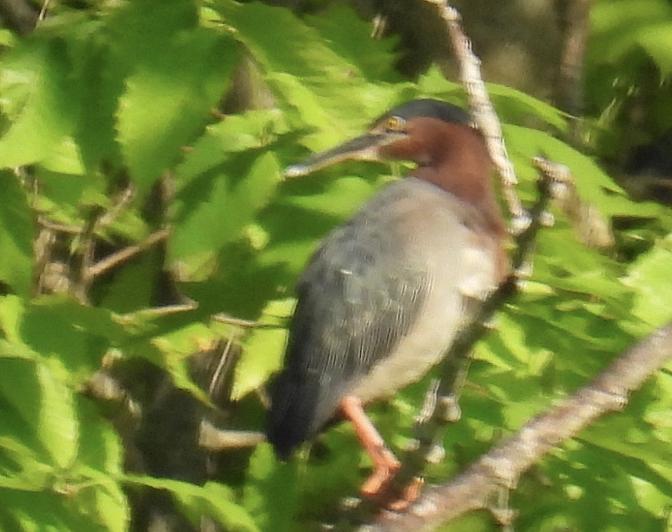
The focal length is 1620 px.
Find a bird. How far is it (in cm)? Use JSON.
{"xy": [390, 279], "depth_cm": 110.9}
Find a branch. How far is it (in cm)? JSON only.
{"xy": [472, 334], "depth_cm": 83.5}
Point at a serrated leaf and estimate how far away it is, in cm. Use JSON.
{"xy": [171, 101], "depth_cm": 93.5}
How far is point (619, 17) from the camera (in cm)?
133.8
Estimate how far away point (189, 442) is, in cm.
140.4
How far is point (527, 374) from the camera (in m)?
1.032
